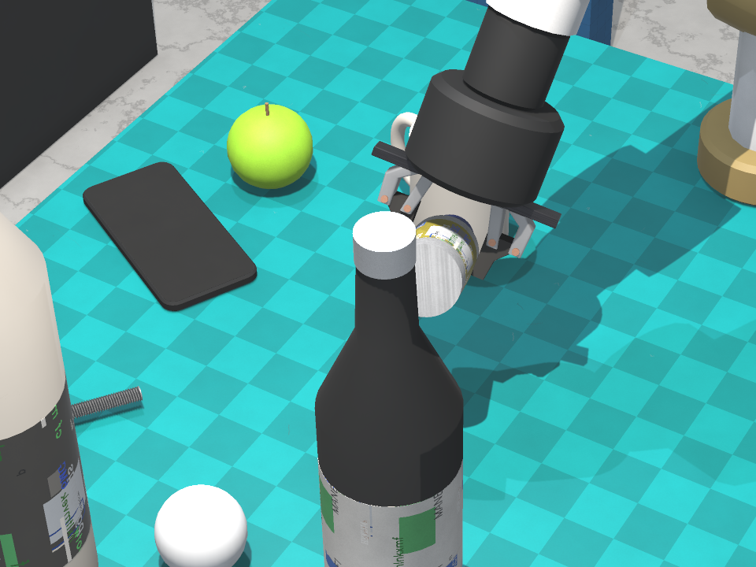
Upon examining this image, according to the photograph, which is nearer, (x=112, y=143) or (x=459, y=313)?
(x=459, y=313)

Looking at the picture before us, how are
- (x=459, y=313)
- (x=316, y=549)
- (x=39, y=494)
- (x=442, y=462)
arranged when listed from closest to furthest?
(x=442, y=462), (x=39, y=494), (x=316, y=549), (x=459, y=313)

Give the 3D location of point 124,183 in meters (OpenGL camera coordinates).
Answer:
(-0.183, 0.073, -1.448)

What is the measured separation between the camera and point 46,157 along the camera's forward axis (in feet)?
9.737

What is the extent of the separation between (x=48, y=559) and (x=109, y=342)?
0.239 m

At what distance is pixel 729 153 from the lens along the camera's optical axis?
1414mm

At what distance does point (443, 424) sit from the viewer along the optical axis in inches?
39.42

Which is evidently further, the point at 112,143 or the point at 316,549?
the point at 112,143

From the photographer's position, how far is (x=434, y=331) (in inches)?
52.54

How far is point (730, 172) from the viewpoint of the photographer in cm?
141.3

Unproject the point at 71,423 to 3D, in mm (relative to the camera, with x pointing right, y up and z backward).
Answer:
(-169, -77, -1102)

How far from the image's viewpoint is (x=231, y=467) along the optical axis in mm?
1247

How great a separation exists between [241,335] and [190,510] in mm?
211

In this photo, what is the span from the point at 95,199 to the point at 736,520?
51.8 centimetres

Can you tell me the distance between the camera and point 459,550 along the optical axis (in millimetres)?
1079

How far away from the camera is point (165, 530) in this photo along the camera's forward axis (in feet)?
3.779

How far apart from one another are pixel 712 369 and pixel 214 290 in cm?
33.7
